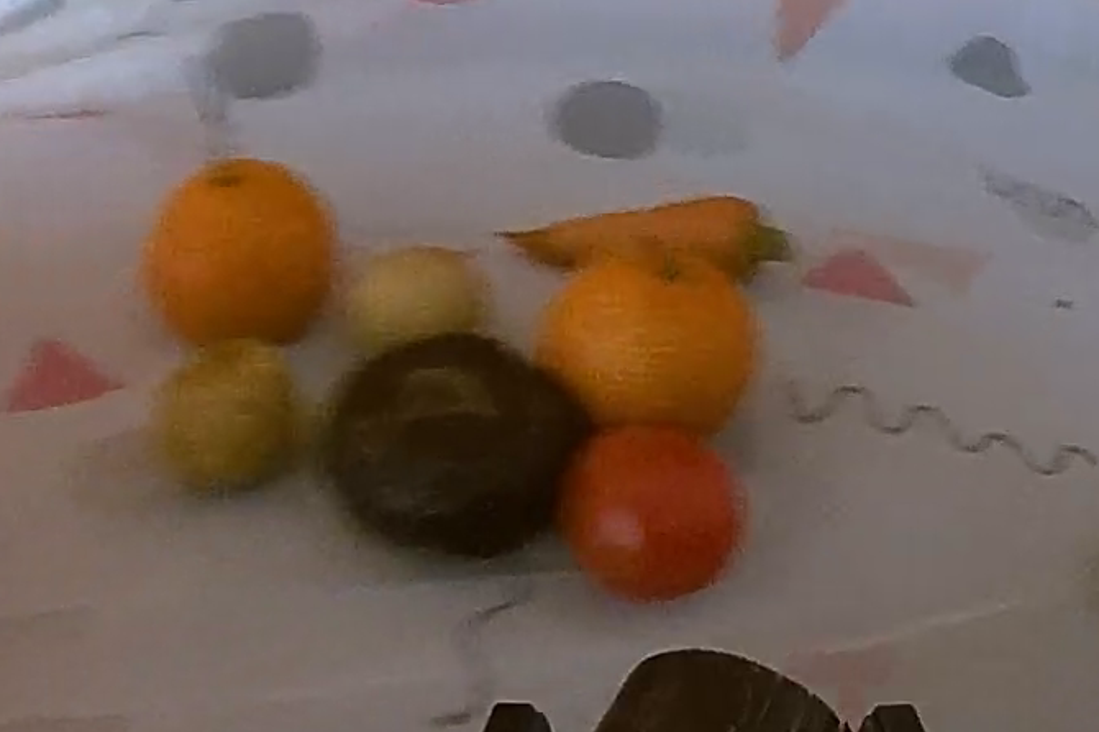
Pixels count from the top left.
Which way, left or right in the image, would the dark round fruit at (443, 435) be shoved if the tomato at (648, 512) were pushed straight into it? Left.
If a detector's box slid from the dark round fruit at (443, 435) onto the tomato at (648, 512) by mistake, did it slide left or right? Right.
